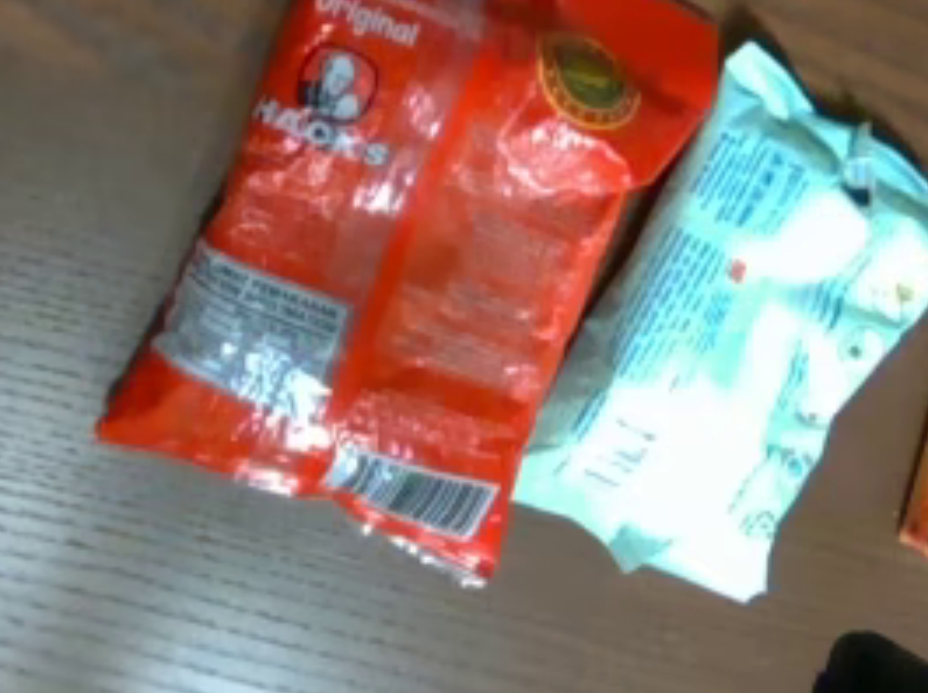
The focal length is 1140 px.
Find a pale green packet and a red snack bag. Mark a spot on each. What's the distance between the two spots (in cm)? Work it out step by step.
Pale green packet: at (800, 257), depth ≈ 28.4 cm
Red snack bag: at (488, 85), depth ≈ 26.0 cm
Offset across the image ≈ 9.0 cm
Depth offset = 28.4 - 26.0 = 2.4 cm
Straight-line distance = sqrt(offset across the image^2 + depth offset^2) = sqrt(9.0^2 + 2.4^2) = 9.3 cm
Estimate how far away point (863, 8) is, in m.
0.297
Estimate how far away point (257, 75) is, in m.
0.289
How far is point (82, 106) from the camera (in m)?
0.288
